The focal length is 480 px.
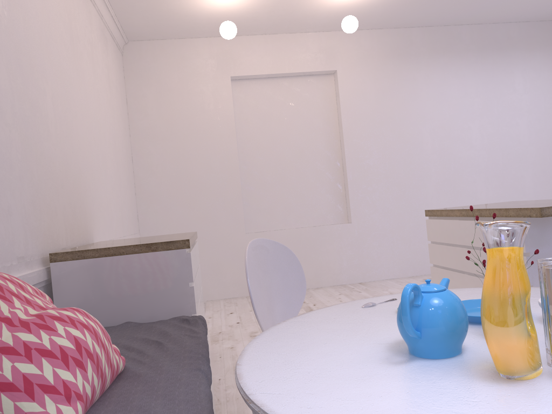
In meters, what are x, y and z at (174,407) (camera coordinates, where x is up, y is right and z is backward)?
(-0.50, -0.25, -1.20)

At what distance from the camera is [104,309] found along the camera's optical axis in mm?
2277

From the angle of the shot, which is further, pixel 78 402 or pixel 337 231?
pixel 337 231

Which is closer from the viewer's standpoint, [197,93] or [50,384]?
[50,384]

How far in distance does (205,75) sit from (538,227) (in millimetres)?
4013

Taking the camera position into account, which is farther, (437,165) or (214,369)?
(437,165)

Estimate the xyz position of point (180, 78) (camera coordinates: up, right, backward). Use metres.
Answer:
(1.42, -1.06, -5.30)

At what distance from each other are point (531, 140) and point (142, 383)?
5812 mm

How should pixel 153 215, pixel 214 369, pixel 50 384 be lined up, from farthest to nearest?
pixel 153 215
pixel 214 369
pixel 50 384

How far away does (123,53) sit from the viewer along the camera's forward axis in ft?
17.2

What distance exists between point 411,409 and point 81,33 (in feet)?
11.6

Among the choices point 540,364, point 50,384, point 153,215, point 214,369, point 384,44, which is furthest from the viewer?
point 384,44

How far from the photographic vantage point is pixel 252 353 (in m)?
1.08

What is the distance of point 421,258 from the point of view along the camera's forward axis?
563 centimetres

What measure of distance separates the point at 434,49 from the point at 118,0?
141 inches

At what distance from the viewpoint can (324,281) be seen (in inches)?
216

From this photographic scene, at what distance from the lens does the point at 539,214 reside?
211 cm

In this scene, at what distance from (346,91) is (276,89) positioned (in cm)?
82

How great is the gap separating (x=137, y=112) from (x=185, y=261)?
3.37 meters

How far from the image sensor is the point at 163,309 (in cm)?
231

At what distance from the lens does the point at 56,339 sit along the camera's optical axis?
1.12m

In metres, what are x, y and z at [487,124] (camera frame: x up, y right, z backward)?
(1.00, 2.54, -5.76)

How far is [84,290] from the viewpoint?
2.27 m
